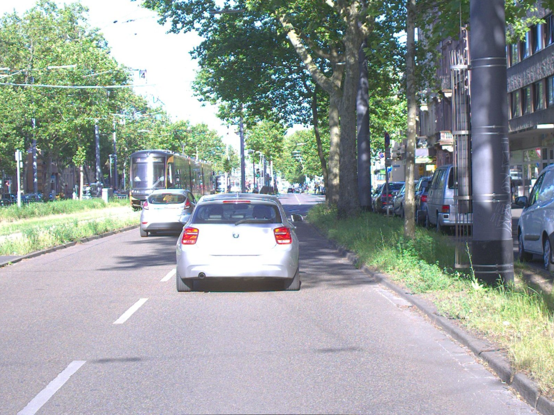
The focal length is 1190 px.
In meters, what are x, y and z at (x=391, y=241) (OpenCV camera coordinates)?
(2.40, 0.71, 24.90)

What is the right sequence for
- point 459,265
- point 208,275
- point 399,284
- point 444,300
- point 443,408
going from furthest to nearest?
point 459,265, point 399,284, point 208,275, point 444,300, point 443,408

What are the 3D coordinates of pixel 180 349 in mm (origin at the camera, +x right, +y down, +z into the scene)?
(-910, 1340, 11252)

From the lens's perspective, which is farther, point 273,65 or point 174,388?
point 273,65

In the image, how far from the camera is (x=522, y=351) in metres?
9.56

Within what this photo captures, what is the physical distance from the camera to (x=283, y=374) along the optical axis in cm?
973

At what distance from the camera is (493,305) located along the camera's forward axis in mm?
13775

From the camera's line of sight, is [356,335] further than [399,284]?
No

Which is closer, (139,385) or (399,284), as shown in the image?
(139,385)

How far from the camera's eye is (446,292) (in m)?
15.6

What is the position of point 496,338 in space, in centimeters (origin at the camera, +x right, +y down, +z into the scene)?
(204, 121, 1105)

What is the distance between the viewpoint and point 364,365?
400 inches

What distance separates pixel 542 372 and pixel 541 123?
5137cm

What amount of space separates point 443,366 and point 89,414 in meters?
3.30

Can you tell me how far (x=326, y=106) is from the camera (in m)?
63.9

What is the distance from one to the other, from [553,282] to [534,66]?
4520 centimetres

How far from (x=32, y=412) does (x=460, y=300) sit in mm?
7546

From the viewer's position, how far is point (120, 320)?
13492 mm

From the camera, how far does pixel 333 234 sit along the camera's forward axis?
34.2 meters

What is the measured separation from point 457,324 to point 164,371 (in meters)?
3.72

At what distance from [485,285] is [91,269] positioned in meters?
8.84

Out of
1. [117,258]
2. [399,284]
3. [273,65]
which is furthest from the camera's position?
[273,65]

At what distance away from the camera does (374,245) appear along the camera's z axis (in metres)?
24.3
